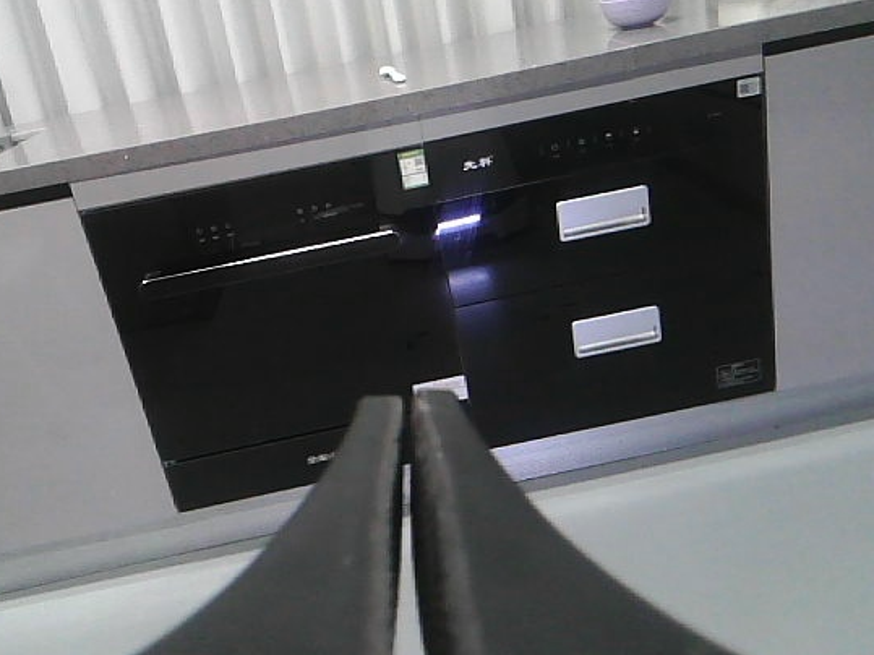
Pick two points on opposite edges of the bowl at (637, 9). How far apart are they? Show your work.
Actual span ≈ 11.1 cm
Edge pixels: (606, 15), (668, 4)
Apparent span = √((668 - 606)² + (15 - 4)²) = 63 px
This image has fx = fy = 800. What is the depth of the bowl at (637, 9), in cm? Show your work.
Depth = focal length · actual span / apparent span = 800 · 11.1 / 63 = 141.0 cm
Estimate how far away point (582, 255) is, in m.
1.477
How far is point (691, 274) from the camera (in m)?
1.508
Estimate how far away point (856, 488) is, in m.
1.468
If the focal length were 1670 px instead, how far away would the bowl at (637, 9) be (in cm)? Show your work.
Depth = focal length · actual span / apparent span = 1670 · 11.1 / 63 = 294.2 cm
